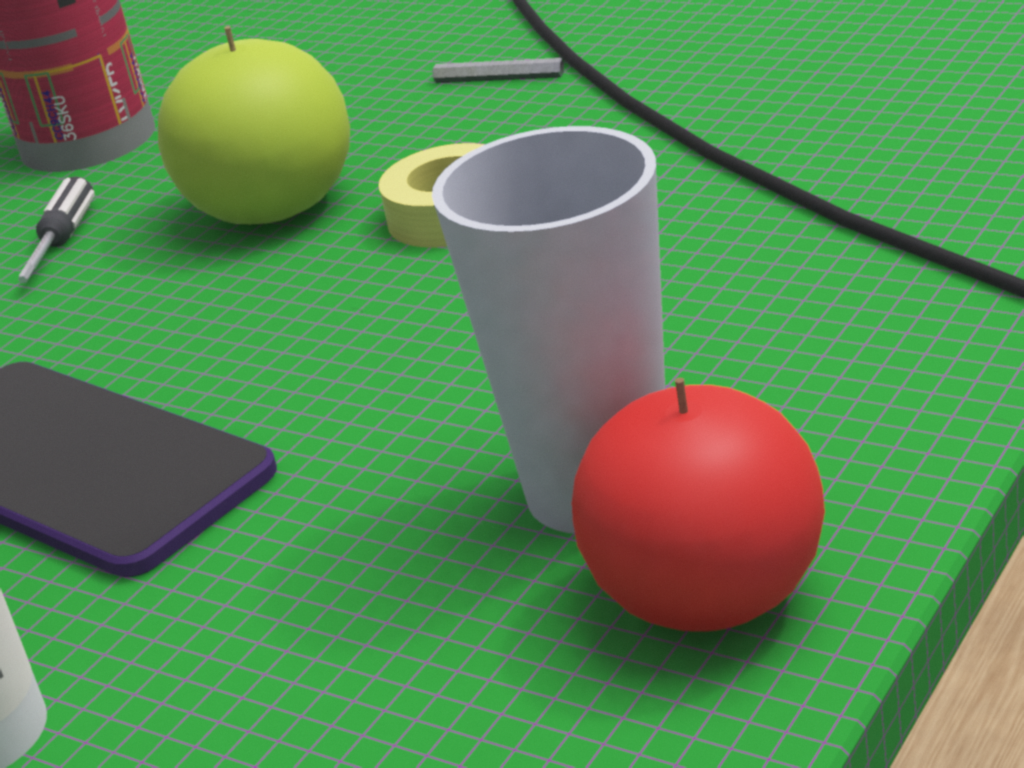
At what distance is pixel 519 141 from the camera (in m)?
0.581

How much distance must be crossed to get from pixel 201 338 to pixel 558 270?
0.808 ft

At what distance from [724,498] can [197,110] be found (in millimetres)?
353

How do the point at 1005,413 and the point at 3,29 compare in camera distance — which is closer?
the point at 1005,413

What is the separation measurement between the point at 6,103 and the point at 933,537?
0.520 m

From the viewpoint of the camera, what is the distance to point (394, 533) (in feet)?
2.011

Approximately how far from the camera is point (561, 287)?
0.540 metres

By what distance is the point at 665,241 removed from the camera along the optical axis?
0.747 metres

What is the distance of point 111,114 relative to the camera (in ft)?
2.939

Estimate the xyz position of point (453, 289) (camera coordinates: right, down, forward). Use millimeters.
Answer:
(-23, -36, 743)

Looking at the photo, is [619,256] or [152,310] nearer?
[619,256]

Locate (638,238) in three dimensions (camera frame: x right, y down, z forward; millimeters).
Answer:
(36, -41, 545)

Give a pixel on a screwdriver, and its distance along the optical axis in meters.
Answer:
[60,219], 0.826 meters

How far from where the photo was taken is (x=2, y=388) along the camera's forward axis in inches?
28.29

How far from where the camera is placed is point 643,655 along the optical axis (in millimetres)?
543

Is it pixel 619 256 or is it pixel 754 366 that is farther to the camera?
pixel 754 366

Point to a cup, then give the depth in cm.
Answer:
[558,290], 54.0 cm

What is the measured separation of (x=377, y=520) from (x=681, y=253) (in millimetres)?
185

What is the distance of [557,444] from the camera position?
0.575 metres
